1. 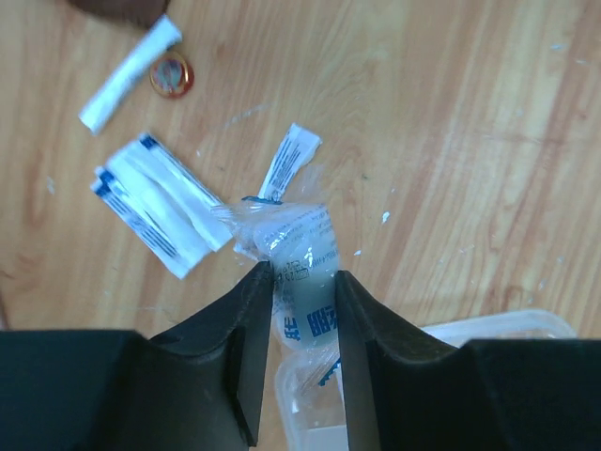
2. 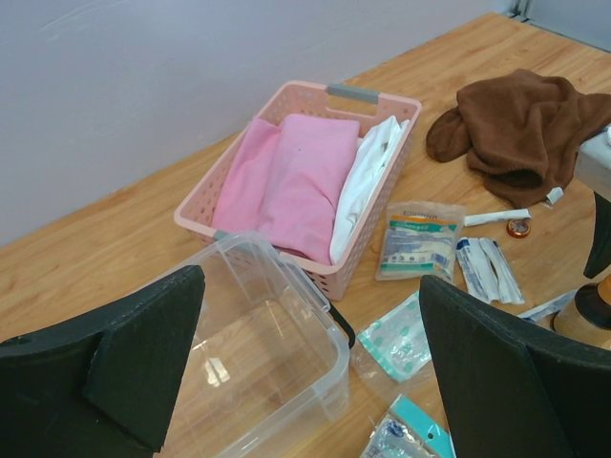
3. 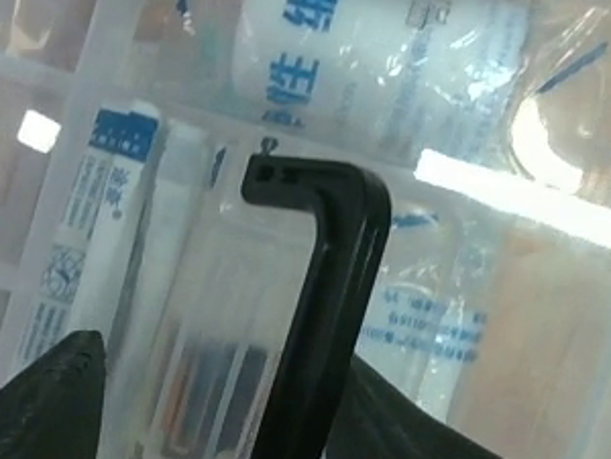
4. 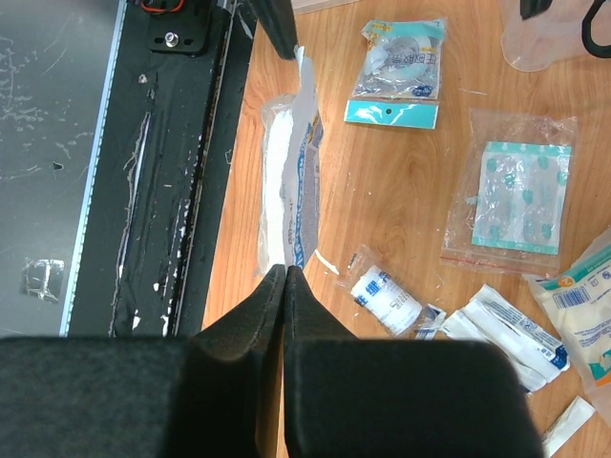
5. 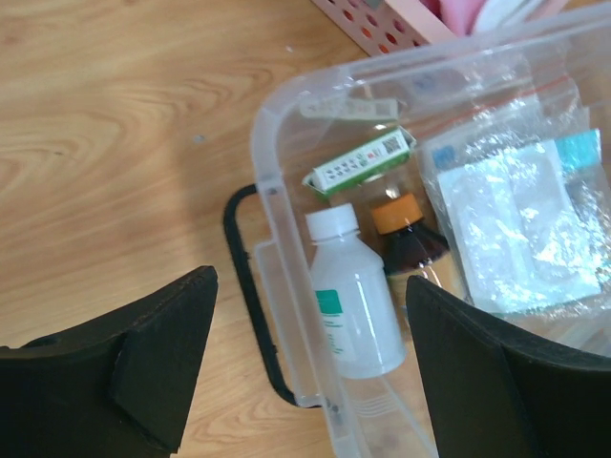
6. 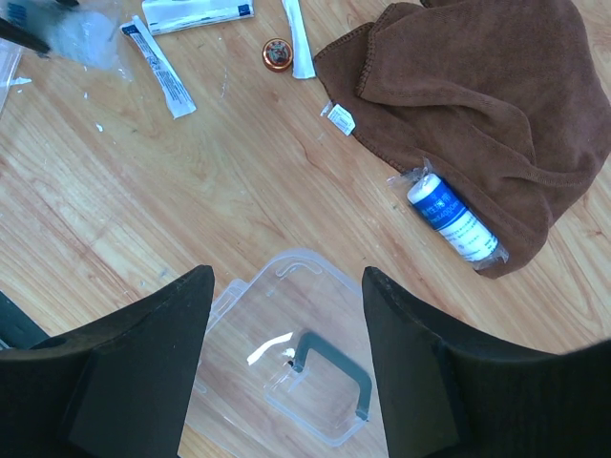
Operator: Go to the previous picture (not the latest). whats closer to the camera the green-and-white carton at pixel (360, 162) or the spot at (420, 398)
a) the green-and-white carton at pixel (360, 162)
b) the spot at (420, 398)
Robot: a
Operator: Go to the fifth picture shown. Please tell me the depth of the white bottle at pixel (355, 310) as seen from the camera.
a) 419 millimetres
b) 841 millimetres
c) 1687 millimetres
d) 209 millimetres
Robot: d
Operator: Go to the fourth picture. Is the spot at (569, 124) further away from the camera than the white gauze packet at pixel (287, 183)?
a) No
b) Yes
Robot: b
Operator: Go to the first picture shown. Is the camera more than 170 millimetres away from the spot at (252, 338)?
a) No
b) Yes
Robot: a
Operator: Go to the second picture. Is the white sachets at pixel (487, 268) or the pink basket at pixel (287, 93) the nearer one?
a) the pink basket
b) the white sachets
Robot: b
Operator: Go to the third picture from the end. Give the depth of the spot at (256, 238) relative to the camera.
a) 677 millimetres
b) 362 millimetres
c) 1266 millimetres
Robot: b
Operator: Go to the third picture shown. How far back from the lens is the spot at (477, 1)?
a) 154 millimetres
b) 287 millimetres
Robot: a
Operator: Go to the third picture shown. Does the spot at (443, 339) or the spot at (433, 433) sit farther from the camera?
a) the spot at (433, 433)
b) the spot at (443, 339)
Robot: b
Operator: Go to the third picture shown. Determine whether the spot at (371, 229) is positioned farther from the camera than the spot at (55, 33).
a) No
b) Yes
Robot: a
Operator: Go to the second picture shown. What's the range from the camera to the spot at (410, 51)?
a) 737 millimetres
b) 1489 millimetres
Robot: a
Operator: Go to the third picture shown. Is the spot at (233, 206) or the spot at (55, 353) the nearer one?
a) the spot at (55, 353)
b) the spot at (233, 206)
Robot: a
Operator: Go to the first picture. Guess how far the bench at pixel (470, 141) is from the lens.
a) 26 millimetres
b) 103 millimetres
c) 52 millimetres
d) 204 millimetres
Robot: d
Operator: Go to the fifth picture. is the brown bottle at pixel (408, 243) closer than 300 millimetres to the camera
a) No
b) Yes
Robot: b
